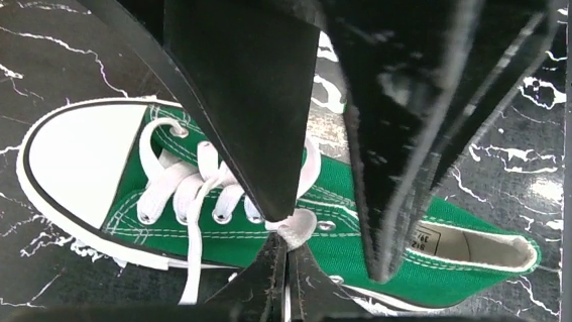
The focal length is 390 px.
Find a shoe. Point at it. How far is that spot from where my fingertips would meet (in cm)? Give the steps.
Where the fingertips would meet: pixel (290, 246), depth ~ 14.9 cm
Shoe: pixel (96, 158), depth ~ 19.3 cm
Ahead = object depth - fingertip depth = 19.3 - 14.9 = 4.4 cm
Right of the fingertips ~ -9.7 cm
Down from the fingertips ~ -3.7 cm
Distance = sqrt(ahead**2 + right**2 + down**2) = sqrt(4.4**2 + (-9.7)**2 + (-3.7)**2) = 11.3 cm
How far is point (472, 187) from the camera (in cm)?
27.4
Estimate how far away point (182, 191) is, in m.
0.19
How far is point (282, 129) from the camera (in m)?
0.12
